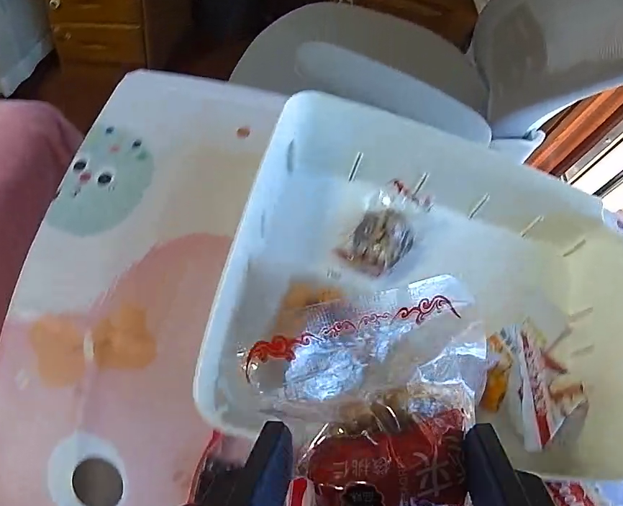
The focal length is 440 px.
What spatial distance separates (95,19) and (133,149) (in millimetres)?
979

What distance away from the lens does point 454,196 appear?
383 mm

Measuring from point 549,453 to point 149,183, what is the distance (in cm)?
40.4

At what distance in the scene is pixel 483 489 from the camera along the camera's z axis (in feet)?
0.27

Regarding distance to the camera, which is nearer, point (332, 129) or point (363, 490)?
point (363, 490)

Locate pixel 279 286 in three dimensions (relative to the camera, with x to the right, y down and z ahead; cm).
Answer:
(-2.5, 2.6, 34.0)

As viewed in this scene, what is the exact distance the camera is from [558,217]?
366 millimetres

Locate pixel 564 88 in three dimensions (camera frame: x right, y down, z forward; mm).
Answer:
(291, -210, 444)

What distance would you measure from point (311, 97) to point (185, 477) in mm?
286

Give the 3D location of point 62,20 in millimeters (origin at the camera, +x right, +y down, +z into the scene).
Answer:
(-744, -704, 1019)

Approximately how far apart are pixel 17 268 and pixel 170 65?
981mm

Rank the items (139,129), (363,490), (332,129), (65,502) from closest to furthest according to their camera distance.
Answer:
1. (363,490)
2. (65,502)
3. (332,129)
4. (139,129)

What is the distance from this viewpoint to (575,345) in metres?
0.35

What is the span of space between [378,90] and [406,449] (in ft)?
1.29

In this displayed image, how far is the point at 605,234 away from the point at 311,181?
277mm

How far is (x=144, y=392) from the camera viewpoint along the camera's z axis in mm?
294

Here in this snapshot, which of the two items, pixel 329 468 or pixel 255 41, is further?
pixel 255 41

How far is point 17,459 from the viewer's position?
0.26 m

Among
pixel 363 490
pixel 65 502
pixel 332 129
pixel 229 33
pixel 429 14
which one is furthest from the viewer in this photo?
pixel 229 33

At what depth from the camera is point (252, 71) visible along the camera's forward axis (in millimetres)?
710

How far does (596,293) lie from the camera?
0.34 meters

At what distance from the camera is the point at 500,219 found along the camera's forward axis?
1.285 ft

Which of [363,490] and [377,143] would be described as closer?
[363,490]
